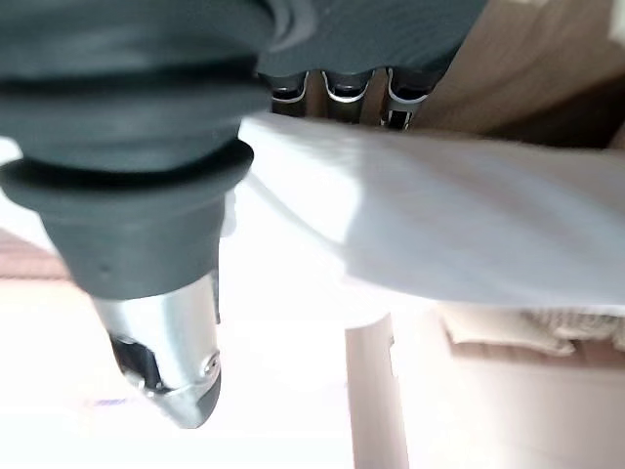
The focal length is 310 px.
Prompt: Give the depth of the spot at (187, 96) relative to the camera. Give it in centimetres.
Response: 6.3 centimetres

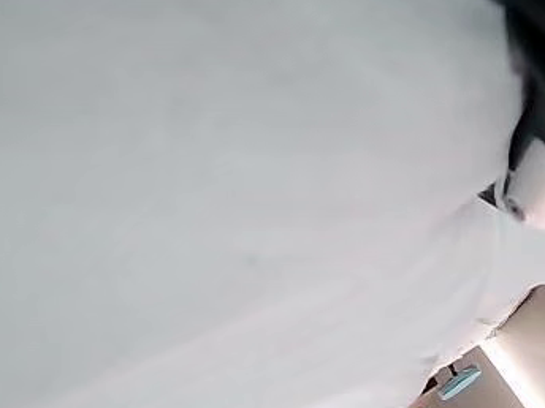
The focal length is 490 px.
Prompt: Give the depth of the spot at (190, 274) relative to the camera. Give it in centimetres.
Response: 10.7 centimetres

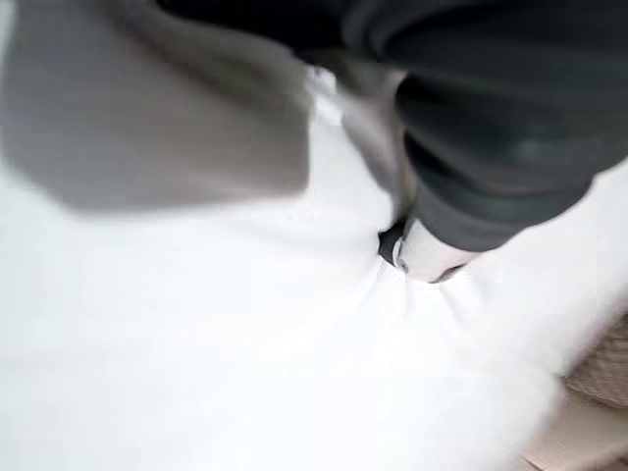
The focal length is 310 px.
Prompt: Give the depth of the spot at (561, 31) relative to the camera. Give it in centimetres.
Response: 7.7 centimetres

